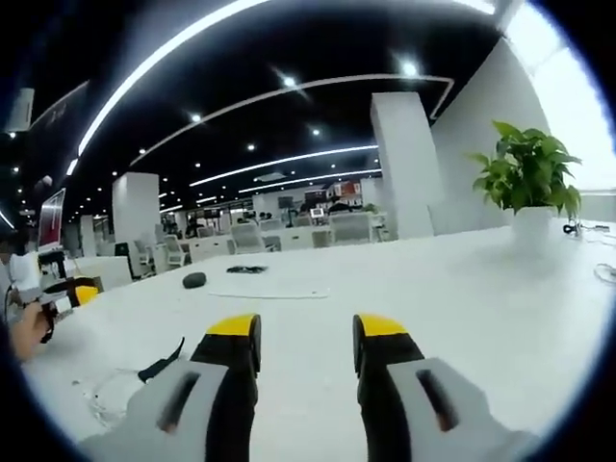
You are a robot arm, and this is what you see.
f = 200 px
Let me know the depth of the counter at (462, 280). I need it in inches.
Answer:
13.3 inches from the camera.
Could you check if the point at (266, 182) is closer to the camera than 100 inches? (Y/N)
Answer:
N
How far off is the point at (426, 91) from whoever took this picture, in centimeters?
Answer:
Maybe 189.2 centimeters.
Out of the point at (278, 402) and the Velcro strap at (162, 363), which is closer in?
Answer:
The point at (278, 402) is nearer.
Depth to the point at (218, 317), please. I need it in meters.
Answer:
It's roughly 0.332 meters from the lens.
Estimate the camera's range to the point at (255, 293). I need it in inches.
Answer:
Depth: 18.1 inches.
